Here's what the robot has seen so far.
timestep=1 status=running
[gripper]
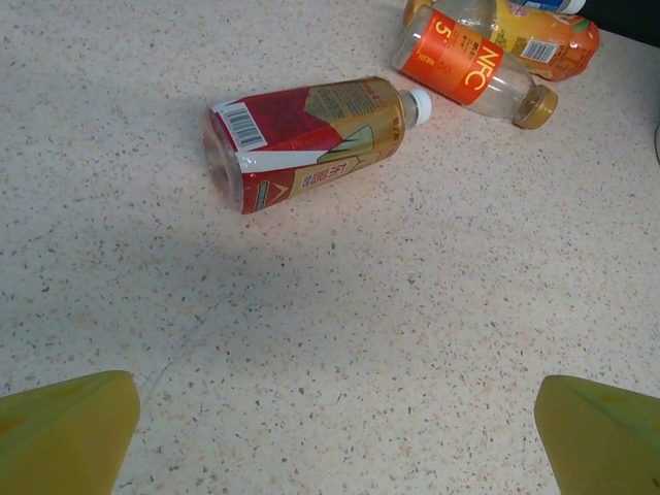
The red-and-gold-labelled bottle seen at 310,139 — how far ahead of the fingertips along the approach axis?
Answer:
7.7 inches.
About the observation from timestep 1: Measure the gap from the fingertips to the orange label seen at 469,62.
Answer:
13.8 inches.
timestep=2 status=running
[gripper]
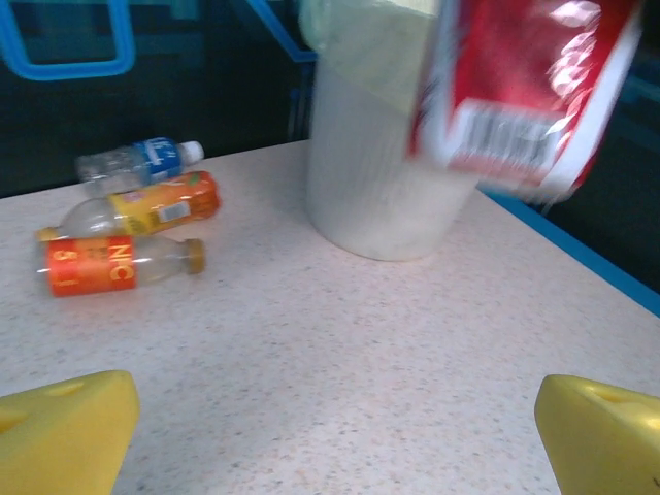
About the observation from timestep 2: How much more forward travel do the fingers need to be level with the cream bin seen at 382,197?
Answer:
14.9 inches.
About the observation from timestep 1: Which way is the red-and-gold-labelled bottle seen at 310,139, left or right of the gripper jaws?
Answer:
Left.
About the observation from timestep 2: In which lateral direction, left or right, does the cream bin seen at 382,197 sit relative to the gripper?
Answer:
Right.
